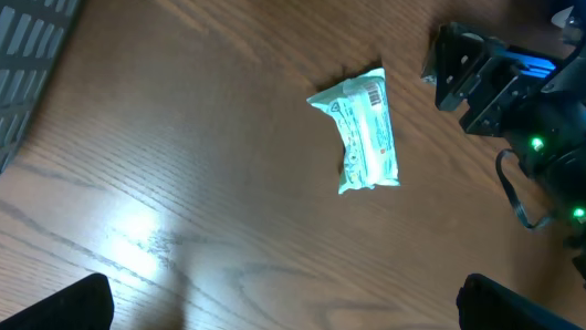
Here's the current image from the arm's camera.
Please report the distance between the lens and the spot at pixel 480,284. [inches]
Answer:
3.5
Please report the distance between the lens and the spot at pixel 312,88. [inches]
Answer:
14.8
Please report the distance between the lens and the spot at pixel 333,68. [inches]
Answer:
14.8
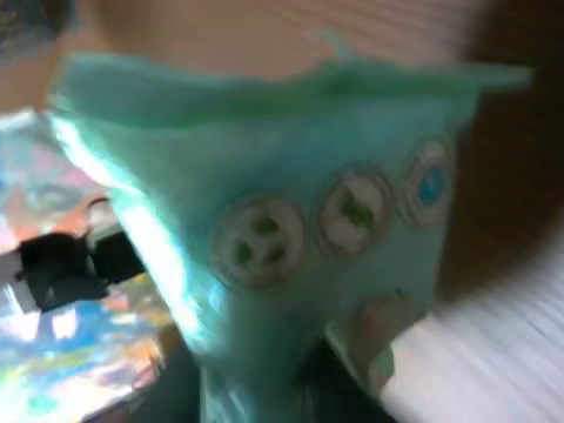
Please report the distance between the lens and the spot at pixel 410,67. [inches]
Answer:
4.1
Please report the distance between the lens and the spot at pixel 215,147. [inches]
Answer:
2.4
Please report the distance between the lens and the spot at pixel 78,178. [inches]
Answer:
38.7
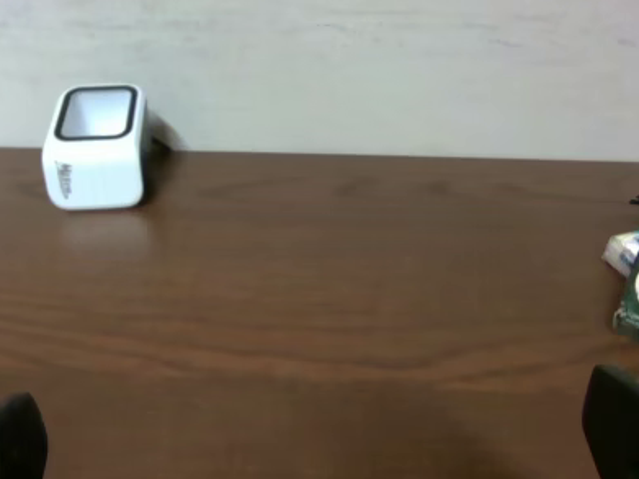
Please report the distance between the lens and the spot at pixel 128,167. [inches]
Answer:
18.4
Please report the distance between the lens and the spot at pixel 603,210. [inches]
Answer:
20.4
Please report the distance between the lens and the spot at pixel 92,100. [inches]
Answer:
19.5
